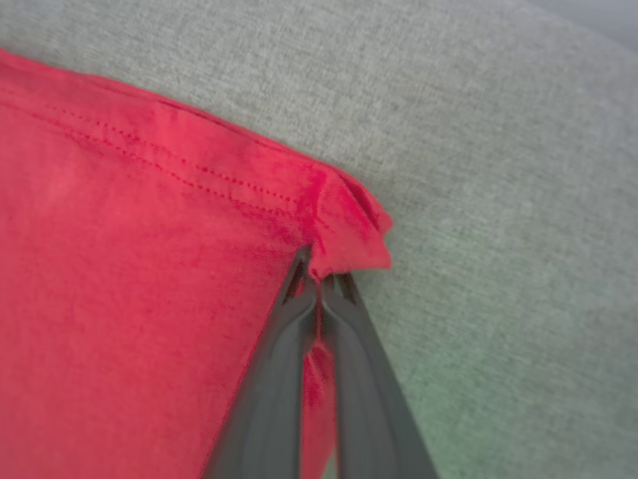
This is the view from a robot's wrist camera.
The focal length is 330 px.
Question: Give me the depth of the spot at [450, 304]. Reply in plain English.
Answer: The spot at [450, 304] sits about 3.6 inches away.

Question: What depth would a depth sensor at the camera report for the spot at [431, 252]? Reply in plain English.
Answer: I'd say 3.6 inches.

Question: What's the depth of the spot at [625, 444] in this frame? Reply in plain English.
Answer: I'd estimate 3.7 inches.

